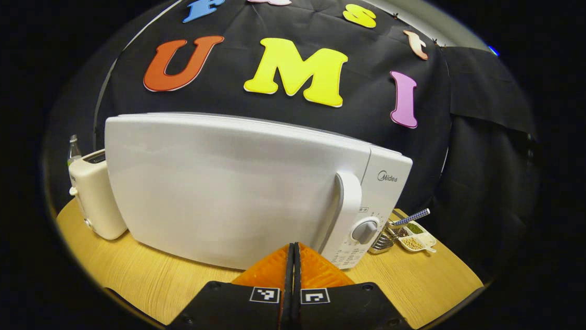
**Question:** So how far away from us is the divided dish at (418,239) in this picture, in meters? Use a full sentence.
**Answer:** The z-distance from the camera to the divided dish at (418,239) is 0.321 meters.

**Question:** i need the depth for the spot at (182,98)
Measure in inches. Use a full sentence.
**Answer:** The z-distance from the camera to the spot at (182,98) is 17.1 inches.

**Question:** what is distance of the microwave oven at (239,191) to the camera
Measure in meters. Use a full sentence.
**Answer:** The microwave oven at (239,191) has a depth from the camera of 0.152 meters.

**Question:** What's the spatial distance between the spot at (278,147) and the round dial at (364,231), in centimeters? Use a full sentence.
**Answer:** A straight line from the spot at (278,147) to the round dial at (364,231) would be 15.9 centimeters long.

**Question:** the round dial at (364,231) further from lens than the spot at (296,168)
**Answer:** yes

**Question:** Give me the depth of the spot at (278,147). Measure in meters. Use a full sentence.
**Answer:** The range from the camera to the spot at (278,147) is 0.144 meters.

